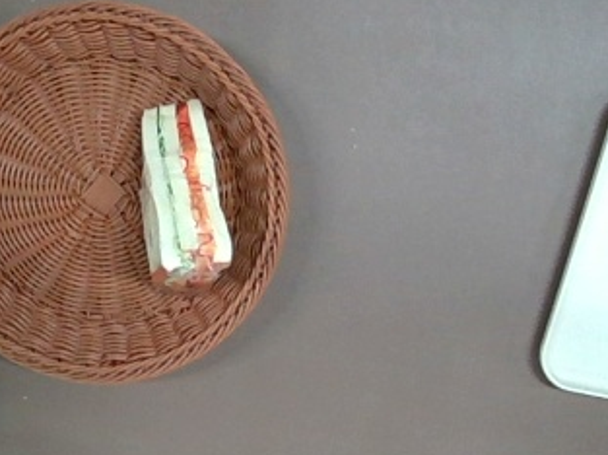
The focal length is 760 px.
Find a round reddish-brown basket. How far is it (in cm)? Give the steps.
Position in the image: (24, 158)
Endpoints: (99, 2), (99, 382)
Apparent size = 382 − 2 = 380 px
Physical size ≈ 28.9 cm
Distance = focal length × physical size ÷ apparent size = 760 × 28.9 ÷ 380 = 57.8 cm
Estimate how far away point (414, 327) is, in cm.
64.9
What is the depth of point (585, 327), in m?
0.65
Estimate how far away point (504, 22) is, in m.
0.60
